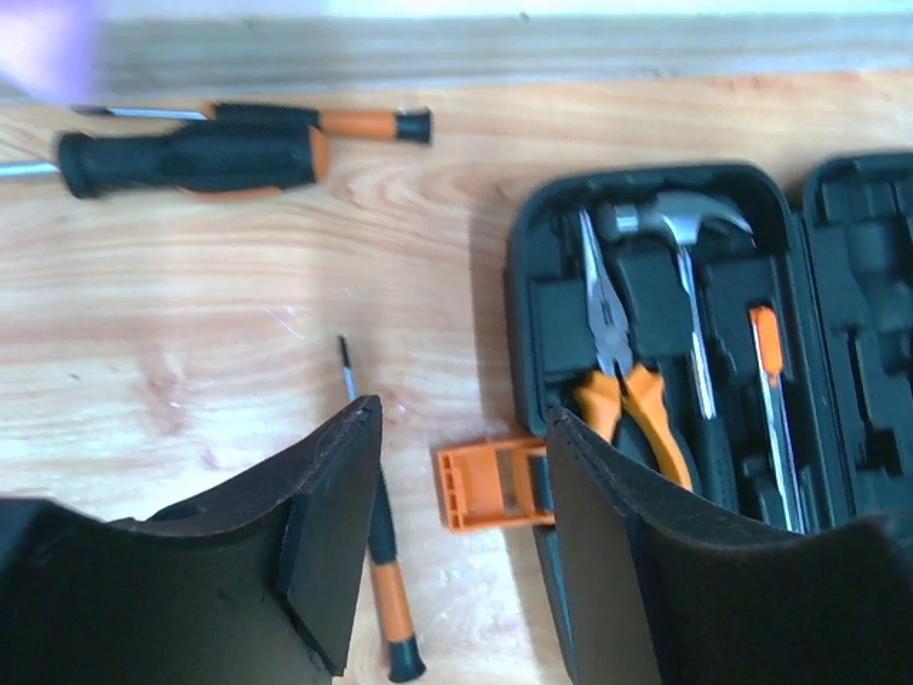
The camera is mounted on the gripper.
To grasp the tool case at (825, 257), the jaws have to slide right.
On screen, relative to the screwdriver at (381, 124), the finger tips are lower.
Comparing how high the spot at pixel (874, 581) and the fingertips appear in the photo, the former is lower.
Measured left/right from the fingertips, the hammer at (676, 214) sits 10 cm right.
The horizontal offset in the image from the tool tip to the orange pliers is 7 cm right.
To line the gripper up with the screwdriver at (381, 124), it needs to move 4 cm left.
